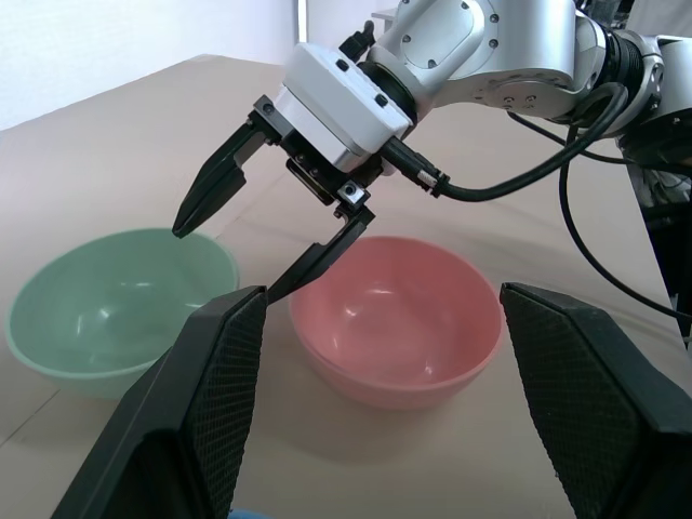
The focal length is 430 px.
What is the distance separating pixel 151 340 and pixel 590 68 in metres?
0.33

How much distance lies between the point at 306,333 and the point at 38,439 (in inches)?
6.85

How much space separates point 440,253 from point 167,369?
0.913ft

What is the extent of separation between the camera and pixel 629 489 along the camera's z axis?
6.1 centimetres

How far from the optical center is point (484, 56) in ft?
0.68

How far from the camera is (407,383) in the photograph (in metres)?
0.28

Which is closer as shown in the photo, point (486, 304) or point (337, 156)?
point (337, 156)

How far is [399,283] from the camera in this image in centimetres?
34.6

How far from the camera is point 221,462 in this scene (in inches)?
2.71

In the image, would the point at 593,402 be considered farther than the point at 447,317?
No

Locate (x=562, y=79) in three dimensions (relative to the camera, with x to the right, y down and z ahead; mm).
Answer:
(116, -97, 224)

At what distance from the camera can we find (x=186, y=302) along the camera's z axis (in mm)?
332

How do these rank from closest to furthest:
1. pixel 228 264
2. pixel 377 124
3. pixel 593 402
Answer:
pixel 593 402 → pixel 377 124 → pixel 228 264

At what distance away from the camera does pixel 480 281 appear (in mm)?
301

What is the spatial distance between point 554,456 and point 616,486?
0.02m

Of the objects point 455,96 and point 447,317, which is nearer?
point 455,96

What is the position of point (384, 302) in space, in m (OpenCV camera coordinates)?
(0.031, 0.032, 0.339)

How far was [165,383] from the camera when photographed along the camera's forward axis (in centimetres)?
6.3

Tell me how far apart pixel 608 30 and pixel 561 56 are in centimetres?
7.1

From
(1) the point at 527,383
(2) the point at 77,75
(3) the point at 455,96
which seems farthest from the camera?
(2) the point at 77,75

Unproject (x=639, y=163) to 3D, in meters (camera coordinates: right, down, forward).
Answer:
(0.217, -0.072, 0.310)

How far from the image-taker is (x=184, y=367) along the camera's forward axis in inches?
2.59

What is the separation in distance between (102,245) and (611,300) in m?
0.41
